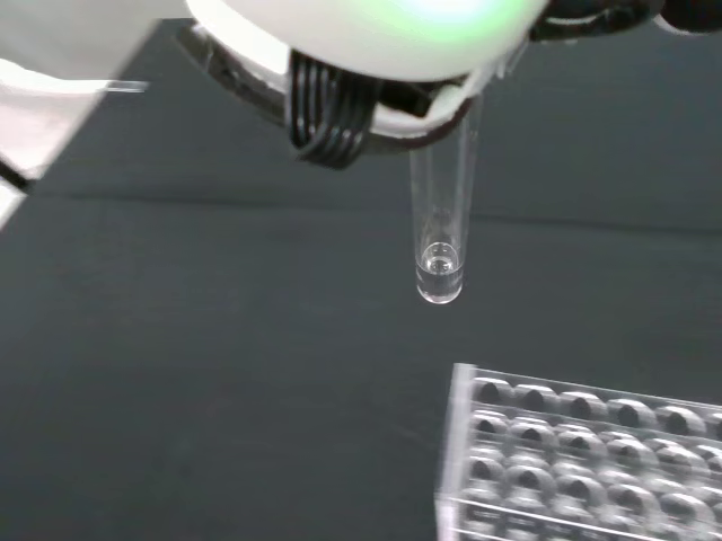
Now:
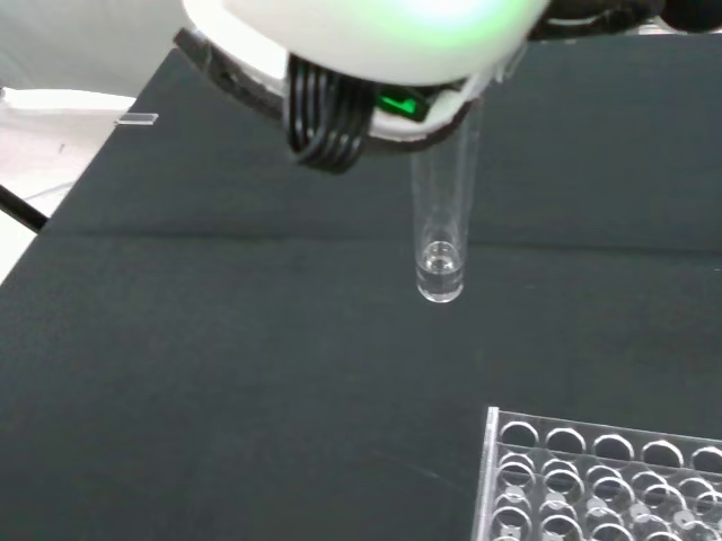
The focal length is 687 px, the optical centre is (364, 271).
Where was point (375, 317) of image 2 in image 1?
[358, 282]
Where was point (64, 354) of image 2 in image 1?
[52, 312]
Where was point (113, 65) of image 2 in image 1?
[107, 38]
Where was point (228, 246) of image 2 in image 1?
[216, 211]
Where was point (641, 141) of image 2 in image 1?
[626, 118]
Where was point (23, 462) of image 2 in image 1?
[10, 414]
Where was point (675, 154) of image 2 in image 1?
[658, 131]
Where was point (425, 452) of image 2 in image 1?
[403, 410]
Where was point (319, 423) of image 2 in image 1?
[301, 381]
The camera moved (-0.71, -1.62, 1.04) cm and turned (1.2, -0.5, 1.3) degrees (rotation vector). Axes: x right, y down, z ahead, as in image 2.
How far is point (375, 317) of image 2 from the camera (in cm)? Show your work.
Same point in image 1: (358, 282)
Lens distortion: small
Without the rotation = (358, 282) rotated by (-1.2, 0.5, -1.3) degrees = (364, 296)
Parallax in y = 296 - 317 = -21 px
Pixels from centre = 296 - 271 = 25 px
Depth = (focal length × move down - pixels from centre × move ahead) / parallax = (687 × (-1.62) - 25 × 1.04) / (-21) = (-1112.94 - 26) / (-21) = -1138.94 / (-21) = 54.2 cm
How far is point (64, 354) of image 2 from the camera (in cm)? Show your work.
Same point in image 1: (52, 312)
Lens distortion: small
Without the rotation = (52, 312) rotated by (-1.2, 0.5, -1.3) degrees = (60, 333)
Parallax in y = 333 - 354 = -21 px
Pixels from centre = 333 - 271 = 62 px
Depth = (focal length × move down - pixels from centre × move ahead) / parallax = (687 × (-1.62) - 62 × 1.04) / (-21) = (-1112.94 - 64.48) / (-21) = -1177.42 / (-21) = 56.1 cm
